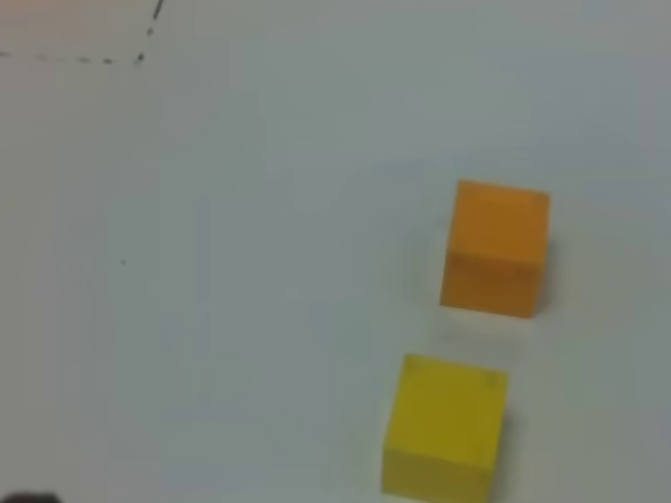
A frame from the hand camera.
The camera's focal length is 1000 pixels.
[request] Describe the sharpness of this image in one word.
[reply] Blurry
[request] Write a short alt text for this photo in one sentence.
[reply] An orange cube and a yellow cube sit on a pale grey surface with a broken dark line in one corner.
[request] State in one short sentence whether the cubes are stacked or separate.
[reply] The cubes are separate, with a gap between them.
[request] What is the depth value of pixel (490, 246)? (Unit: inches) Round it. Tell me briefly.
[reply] 16 inches from the camera.
